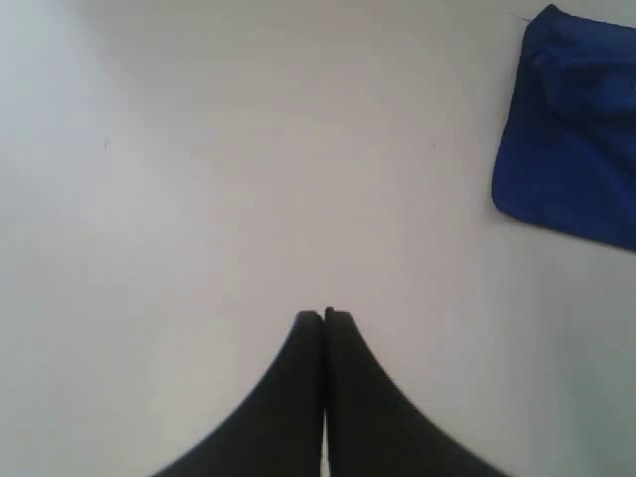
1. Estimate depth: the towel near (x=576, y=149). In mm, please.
The depth is 487 mm.
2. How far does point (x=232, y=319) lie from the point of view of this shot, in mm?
It's roughly 435 mm from the lens.
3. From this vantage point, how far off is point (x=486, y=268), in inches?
I'd say 17.5 in.
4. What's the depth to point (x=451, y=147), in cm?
Maybe 51.7 cm.
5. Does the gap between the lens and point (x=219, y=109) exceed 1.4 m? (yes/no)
no
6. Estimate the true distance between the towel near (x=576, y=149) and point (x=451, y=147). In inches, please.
It comes to 4.7 in.
